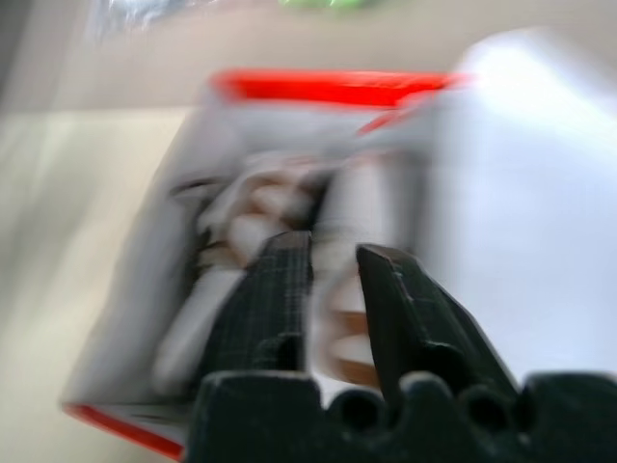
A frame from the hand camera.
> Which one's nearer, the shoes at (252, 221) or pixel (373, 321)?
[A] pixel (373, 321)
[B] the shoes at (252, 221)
[A] pixel (373, 321)
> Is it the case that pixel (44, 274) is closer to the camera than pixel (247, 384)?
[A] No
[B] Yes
[A] No
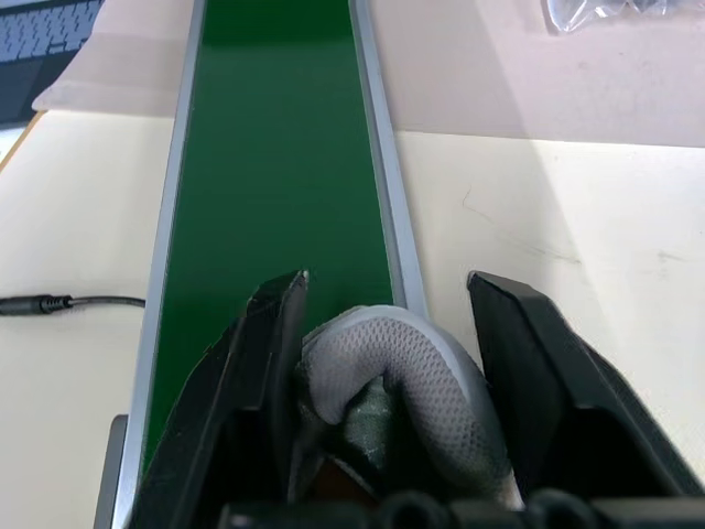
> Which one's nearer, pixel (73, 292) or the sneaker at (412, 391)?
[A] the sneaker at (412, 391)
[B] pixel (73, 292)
[A] the sneaker at (412, 391)
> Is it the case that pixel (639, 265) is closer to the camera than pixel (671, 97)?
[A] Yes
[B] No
[A] Yes
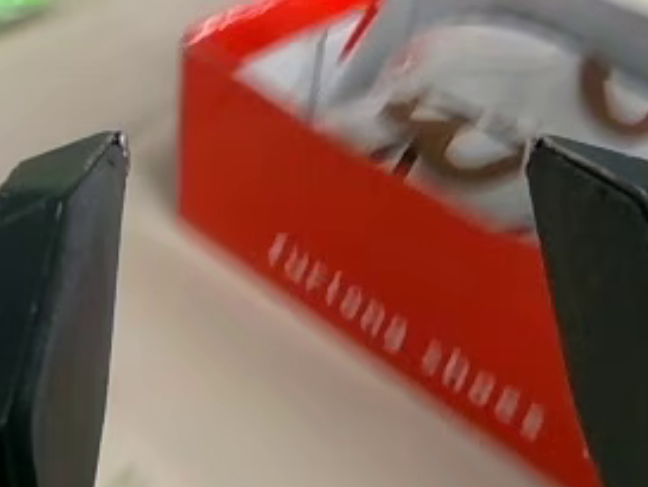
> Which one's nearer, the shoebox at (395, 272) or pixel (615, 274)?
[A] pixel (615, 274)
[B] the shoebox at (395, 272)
[A] pixel (615, 274)
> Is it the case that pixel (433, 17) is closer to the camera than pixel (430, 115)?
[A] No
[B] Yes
[A] No
